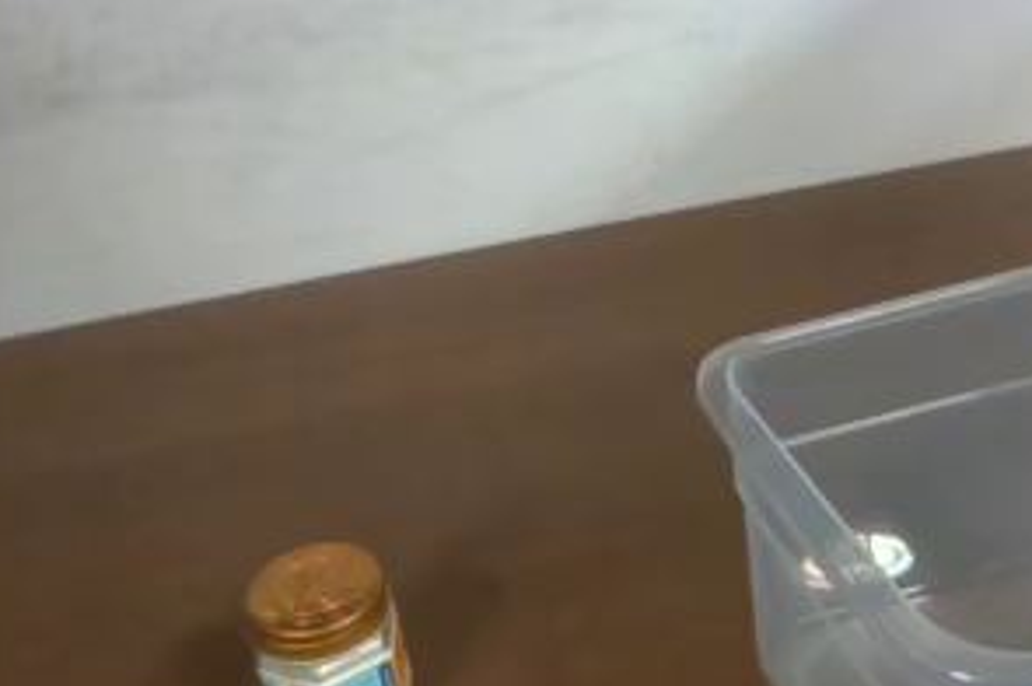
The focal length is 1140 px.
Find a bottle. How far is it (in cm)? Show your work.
Location: (316, 600)
Edge pixels: (261, 667), (397, 633)
Span in pixels = √((397 − 261)² + (667 − 633)²) = 140 px
Real span ≈ 3.9 cm
Depth = focal length × real span / span in pixels = 1140 × 3.9 / 140 = 31.8 cm
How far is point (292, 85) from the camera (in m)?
0.582
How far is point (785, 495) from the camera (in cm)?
25.2
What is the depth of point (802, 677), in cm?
29.7
